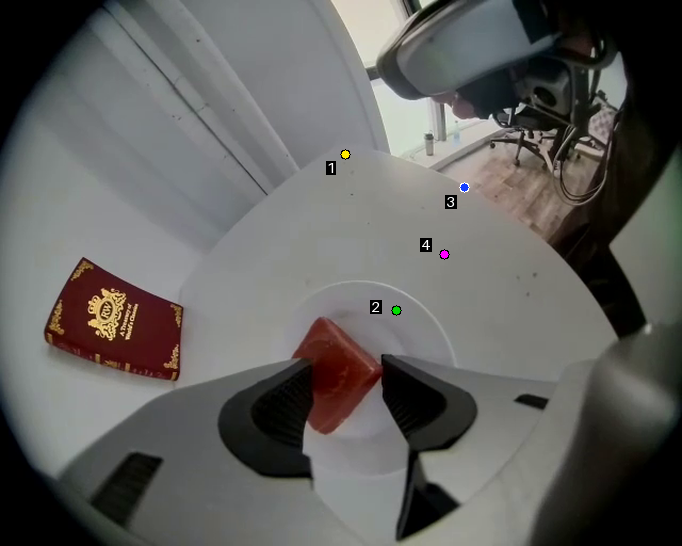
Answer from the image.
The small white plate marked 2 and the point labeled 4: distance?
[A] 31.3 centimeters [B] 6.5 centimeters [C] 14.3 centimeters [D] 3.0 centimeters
B
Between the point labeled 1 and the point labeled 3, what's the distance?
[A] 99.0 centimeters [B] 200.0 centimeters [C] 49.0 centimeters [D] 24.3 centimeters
D
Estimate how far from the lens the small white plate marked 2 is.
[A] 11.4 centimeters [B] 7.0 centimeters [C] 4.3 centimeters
A
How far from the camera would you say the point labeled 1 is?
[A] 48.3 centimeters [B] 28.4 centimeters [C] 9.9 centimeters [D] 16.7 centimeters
B
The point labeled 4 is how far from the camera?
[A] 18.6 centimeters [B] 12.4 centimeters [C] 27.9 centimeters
B
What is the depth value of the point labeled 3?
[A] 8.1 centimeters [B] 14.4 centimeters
B
